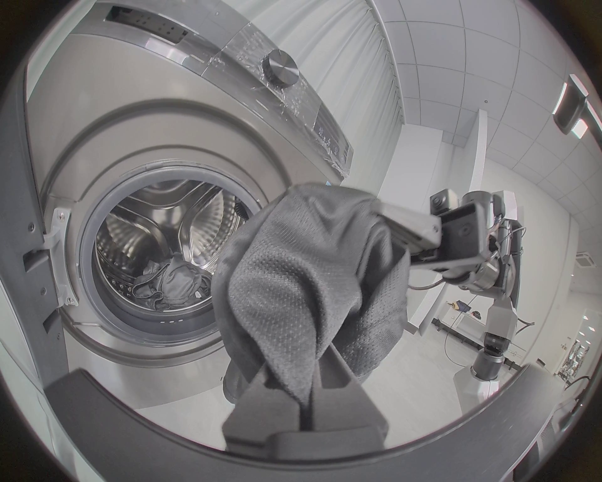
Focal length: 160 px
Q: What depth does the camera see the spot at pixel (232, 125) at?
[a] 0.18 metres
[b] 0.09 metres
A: [a]
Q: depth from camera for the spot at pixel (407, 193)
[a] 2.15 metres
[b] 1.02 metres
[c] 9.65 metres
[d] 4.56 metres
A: [a]
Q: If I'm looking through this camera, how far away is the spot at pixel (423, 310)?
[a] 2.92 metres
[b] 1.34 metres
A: [b]
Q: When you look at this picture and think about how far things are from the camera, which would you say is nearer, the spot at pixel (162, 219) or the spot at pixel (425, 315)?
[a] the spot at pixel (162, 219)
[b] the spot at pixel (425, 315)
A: [a]
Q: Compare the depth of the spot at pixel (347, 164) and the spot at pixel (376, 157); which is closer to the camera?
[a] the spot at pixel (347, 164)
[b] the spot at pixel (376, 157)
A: [a]
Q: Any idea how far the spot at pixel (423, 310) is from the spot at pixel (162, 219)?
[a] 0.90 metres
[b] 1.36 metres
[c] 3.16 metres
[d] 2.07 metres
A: [d]
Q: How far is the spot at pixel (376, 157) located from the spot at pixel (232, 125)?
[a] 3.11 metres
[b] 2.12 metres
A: [b]
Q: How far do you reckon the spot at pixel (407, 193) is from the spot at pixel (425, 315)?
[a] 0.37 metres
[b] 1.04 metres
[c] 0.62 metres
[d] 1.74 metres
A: [d]
